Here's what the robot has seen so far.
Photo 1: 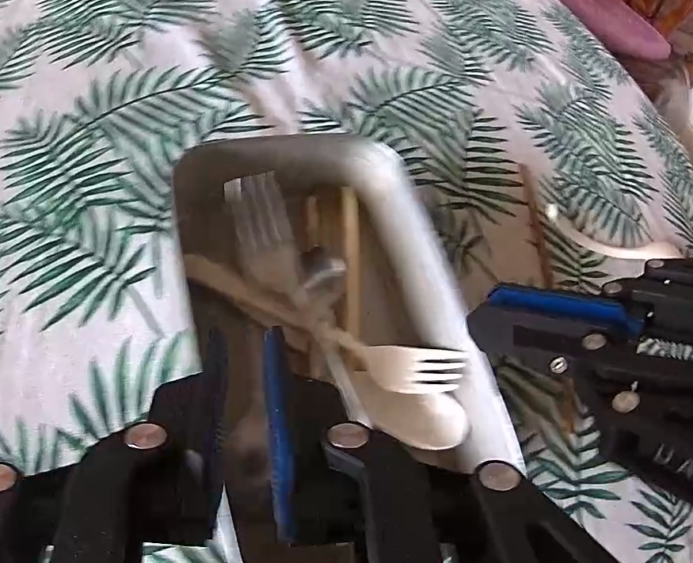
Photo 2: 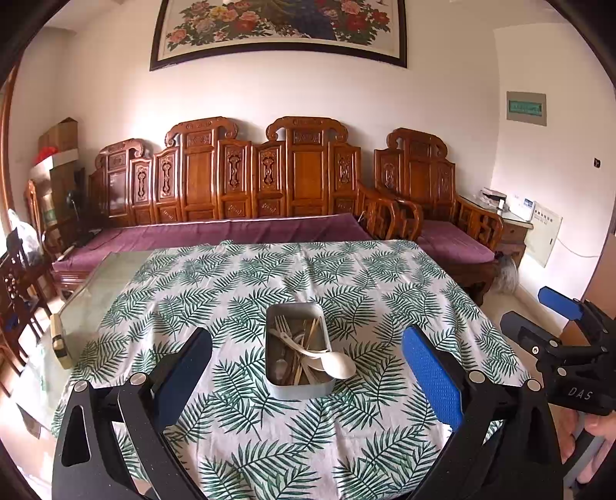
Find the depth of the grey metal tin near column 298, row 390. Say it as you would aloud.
Thirty-five centimetres

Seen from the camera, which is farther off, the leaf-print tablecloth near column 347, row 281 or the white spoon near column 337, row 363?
The leaf-print tablecloth

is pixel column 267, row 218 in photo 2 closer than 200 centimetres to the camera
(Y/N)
Y

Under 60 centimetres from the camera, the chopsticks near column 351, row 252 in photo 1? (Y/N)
Y

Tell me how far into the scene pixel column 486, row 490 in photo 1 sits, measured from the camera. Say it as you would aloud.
Seven centimetres

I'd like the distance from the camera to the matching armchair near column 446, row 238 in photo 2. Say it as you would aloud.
One hundred twenty-three centimetres

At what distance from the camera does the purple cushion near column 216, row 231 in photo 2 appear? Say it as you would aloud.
One hundred twenty-five centimetres

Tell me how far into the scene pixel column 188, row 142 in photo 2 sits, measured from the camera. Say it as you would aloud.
One hundred twenty-six centimetres

